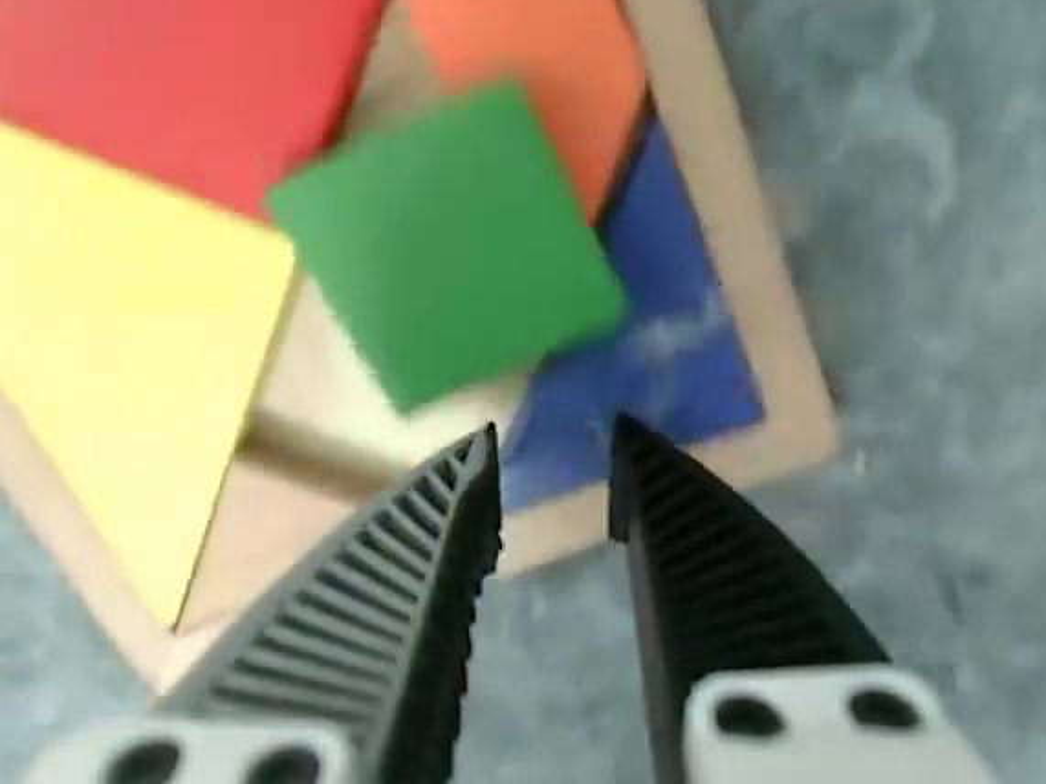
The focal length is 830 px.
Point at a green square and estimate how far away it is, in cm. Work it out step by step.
Position in the image: (440, 244)
Opposite edges: (386, 127), (507, 374)
Span in the image = sqrt((507 - 386)**2 + (374 - 127)**2) = 275 px
Real span ~ 3.5 cm
Distance = focal length * real span / span in the image = 830 * 3.5 / 275 = 10.6 cm
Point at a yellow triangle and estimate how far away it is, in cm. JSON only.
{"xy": [110, 363], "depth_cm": 11.9}
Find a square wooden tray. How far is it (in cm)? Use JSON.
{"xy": [719, 152], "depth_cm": 11.4}
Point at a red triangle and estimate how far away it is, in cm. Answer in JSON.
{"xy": [184, 33], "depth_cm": 10.5}
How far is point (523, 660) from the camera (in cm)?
14.9
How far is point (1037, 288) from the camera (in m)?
0.131
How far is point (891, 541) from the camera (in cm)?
14.4
